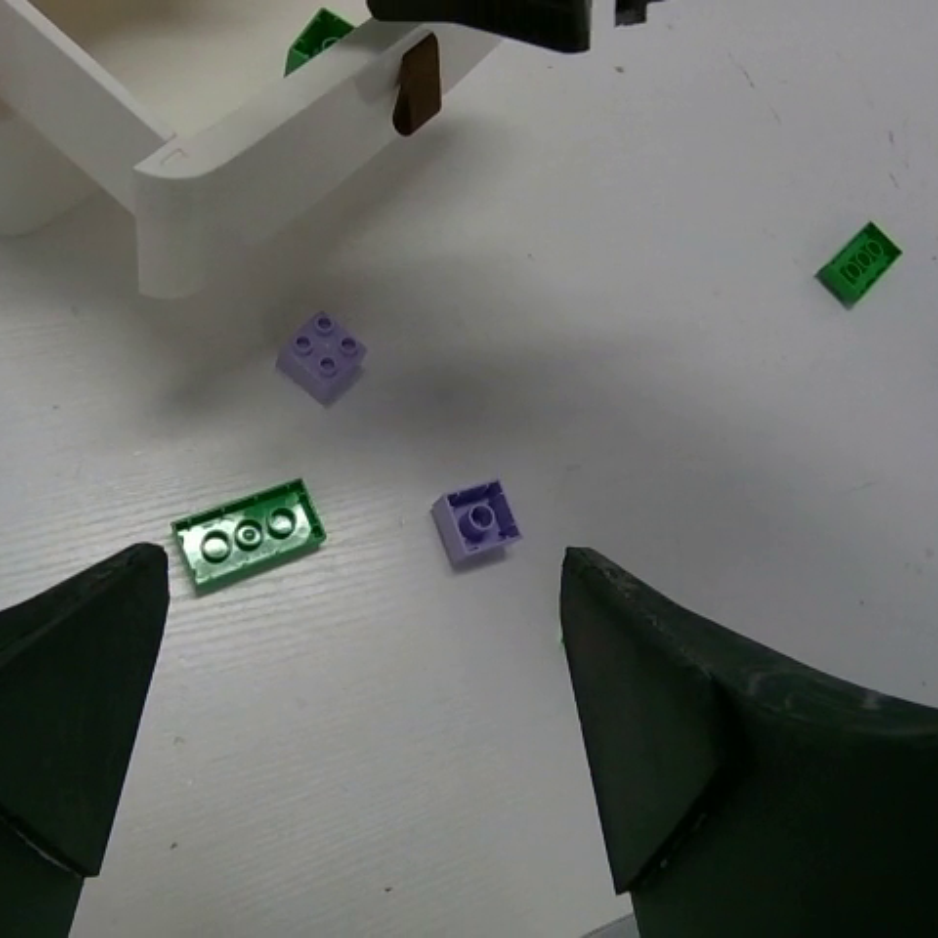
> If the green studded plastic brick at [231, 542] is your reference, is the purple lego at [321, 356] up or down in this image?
Up
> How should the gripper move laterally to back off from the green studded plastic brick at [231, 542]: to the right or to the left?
Right
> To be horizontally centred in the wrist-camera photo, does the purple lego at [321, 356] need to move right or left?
Right
